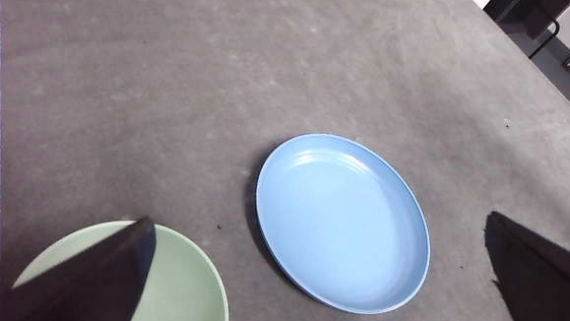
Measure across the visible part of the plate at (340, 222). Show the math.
Real span ≈ 20.0 cm
Edge pixels: (270, 152), (414, 296)
Span in pixels = √((414 - 270)² + (296 - 152)²) = 204 px
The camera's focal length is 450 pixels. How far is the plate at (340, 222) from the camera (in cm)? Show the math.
Depth = focal length · real span / span in pixels = 450 · 20.0 / 204 = 44.1 cm
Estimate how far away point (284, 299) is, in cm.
39.8
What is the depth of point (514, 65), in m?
0.95
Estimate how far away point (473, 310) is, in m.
0.49
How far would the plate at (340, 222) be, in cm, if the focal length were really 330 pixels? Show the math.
Depth = focal length · real span / span in pixels = 330 · 20.0 / 204 = 32.4 cm
